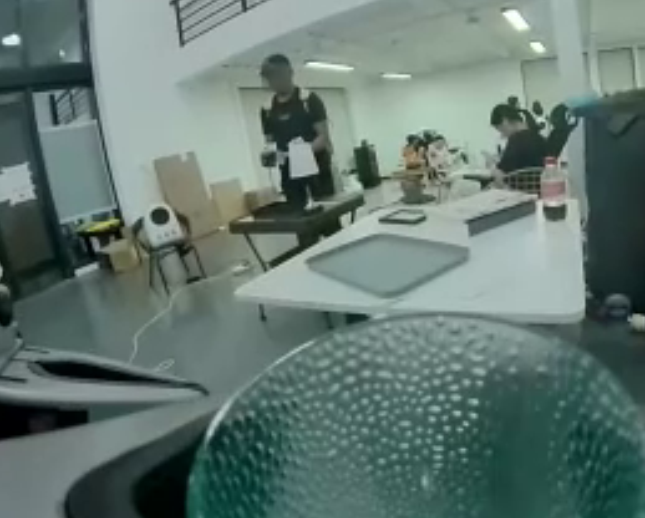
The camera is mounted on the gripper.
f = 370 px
Point x=225, y=13 sits 4.63 meters from the camera.
Depth-wise, of point x=170, y=315 and point x=153, y=95, the nearer is point x=170, y=315.
The picture puts point x=636, y=334 at a depth of 1.27 meters.
Between point x=272, y=33 and point x=320, y=205, the more distant from the lens is point x=272, y=33.
The z-distance from the camera to point x=247, y=210 is 6.57 meters.
